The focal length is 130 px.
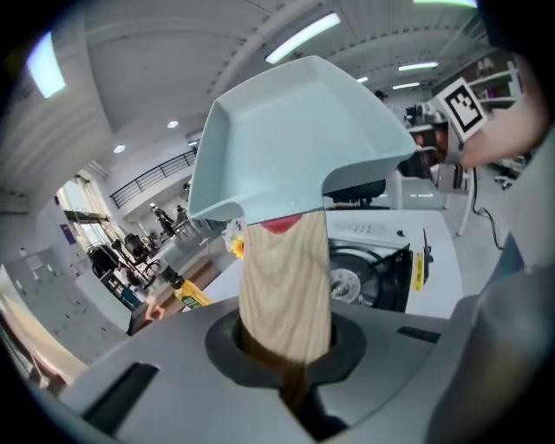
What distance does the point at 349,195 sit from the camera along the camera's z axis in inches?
52.02

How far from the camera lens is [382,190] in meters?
1.14

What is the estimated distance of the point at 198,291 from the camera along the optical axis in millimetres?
295

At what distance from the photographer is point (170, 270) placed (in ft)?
0.83

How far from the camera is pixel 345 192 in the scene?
1332mm

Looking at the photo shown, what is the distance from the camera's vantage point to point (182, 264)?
2092 mm

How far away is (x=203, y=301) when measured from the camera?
29.5 centimetres
